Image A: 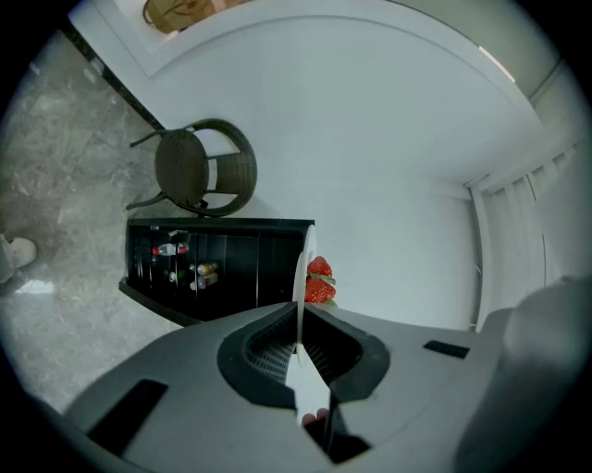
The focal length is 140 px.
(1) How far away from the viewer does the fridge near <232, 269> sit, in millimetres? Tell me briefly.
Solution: It's about 715 millimetres away.
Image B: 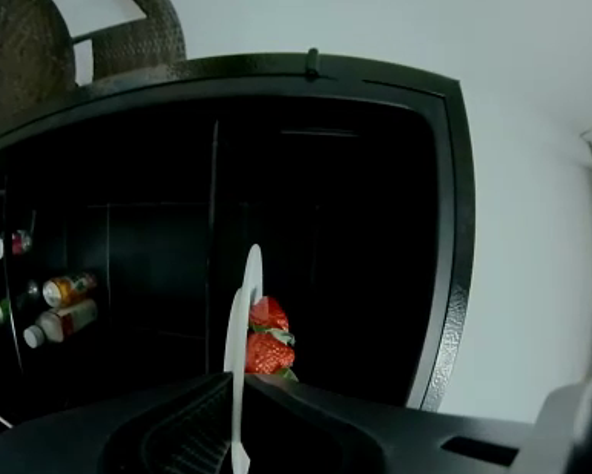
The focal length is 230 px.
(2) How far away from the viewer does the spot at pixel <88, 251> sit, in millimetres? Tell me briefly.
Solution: Depth: 365 millimetres.
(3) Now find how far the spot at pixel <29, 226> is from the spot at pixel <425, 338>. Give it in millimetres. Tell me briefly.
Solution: About 774 millimetres, straight-line.
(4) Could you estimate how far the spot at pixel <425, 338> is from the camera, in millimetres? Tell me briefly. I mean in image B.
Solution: 144 millimetres, roughly.
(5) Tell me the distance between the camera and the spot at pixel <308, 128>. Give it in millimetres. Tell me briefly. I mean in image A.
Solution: The spot at pixel <308, 128> sits about 689 millimetres away.
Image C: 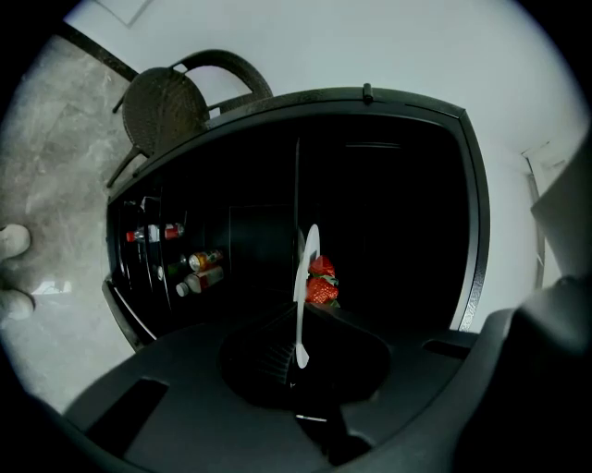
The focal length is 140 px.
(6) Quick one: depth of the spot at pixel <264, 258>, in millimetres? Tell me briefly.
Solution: Roughly 423 millimetres.
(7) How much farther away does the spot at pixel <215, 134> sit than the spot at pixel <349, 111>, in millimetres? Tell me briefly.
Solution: 30 millimetres behind.
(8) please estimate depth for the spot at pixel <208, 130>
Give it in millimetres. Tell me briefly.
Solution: Maybe 119 millimetres.
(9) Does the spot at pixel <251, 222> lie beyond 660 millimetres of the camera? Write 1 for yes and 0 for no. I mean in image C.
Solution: 0
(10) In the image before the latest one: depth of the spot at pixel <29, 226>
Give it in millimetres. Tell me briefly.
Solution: Around 341 millimetres.
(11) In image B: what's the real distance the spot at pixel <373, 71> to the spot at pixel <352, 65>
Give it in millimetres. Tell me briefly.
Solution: Approximately 15 millimetres.
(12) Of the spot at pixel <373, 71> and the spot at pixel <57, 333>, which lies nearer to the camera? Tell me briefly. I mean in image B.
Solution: It looks like the spot at pixel <373, 71> is nearer.
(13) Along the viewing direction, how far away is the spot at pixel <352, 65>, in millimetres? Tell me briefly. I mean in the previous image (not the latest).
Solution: Depth: 141 millimetres.
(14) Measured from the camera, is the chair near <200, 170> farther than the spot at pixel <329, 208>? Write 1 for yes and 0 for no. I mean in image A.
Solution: 0
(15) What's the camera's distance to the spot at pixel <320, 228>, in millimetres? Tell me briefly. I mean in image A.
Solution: 997 millimetres.
